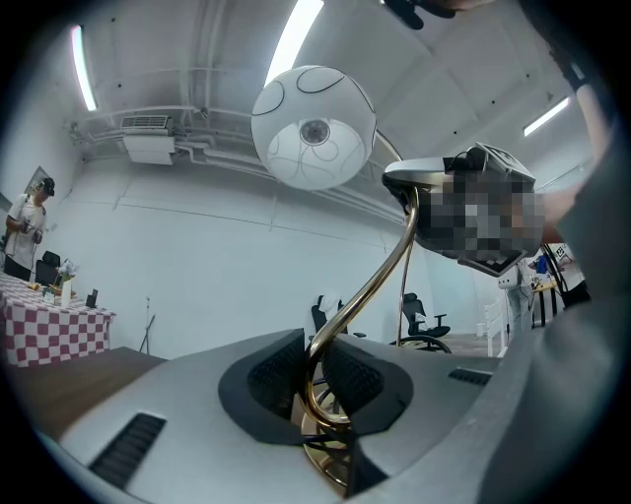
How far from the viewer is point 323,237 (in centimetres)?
250.4

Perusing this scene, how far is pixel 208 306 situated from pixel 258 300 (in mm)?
621

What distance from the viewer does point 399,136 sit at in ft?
6.933

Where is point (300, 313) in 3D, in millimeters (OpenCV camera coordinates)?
(-198, 850, 1945)

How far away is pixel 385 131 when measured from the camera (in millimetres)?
2069

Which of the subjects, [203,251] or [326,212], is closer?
[203,251]

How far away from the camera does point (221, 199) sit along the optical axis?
1.952 metres

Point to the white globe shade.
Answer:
(314, 129)

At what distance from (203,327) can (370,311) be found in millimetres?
2506

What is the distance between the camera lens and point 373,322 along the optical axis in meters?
2.390

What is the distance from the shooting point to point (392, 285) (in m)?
2.863

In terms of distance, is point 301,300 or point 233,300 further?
point 301,300

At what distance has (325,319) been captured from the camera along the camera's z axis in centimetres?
189.2

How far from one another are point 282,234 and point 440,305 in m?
3.852

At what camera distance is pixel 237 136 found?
1.711 meters

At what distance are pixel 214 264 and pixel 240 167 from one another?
4.389 feet

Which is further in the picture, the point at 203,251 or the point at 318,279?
the point at 318,279

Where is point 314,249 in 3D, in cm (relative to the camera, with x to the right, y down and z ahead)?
(-1.0, -3.3, 234.6)
